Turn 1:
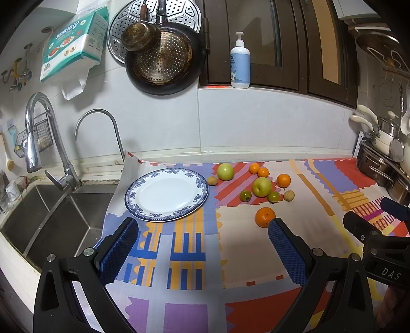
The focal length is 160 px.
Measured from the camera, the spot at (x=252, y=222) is 0.31 m away.
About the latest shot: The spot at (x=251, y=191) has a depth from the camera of 0.39 m.
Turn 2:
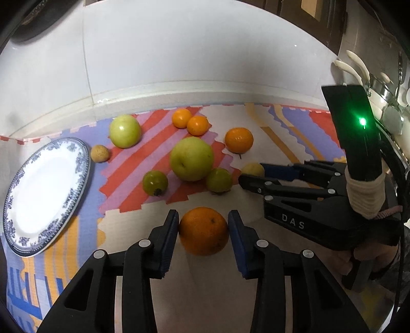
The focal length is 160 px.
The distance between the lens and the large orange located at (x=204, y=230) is 0.10 m.
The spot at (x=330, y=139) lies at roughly 0.32 m from the camera.
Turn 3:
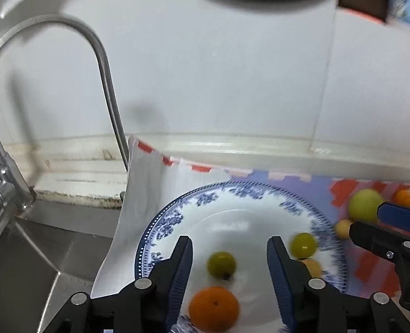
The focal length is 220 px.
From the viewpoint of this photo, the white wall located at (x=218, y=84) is 0.26 m away.
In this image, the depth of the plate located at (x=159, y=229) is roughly 0.24 m.
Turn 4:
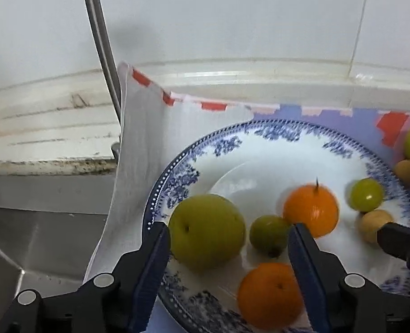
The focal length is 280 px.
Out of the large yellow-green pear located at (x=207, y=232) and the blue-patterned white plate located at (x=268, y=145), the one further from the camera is the blue-patterned white plate.
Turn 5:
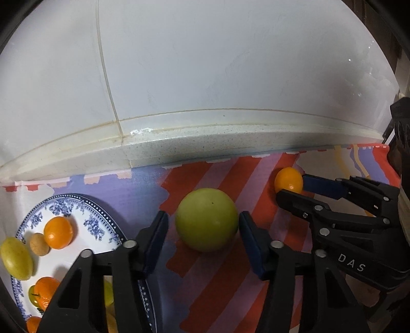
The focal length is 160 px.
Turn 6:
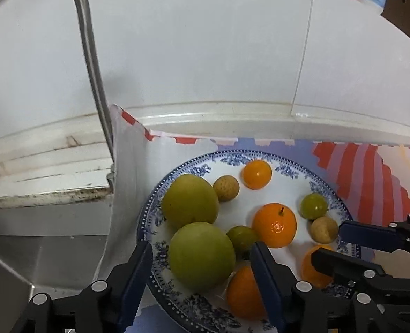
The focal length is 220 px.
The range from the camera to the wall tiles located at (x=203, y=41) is 0.21 m.
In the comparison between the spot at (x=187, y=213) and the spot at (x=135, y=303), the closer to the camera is the spot at (x=135, y=303).
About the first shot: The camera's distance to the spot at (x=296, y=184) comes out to 0.41 m.
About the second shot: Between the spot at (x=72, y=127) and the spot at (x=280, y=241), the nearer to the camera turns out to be the spot at (x=280, y=241).
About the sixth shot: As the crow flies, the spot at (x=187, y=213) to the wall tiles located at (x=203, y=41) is 0.18 m.
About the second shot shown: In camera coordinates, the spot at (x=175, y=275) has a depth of 0.12 m.
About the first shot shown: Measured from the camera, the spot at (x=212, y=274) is 0.22 m away.
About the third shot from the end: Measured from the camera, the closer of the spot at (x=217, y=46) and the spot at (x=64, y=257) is the spot at (x=217, y=46).
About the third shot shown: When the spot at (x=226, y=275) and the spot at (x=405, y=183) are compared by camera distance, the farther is the spot at (x=405, y=183).
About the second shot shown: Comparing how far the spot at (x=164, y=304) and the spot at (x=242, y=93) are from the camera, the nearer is the spot at (x=164, y=304).
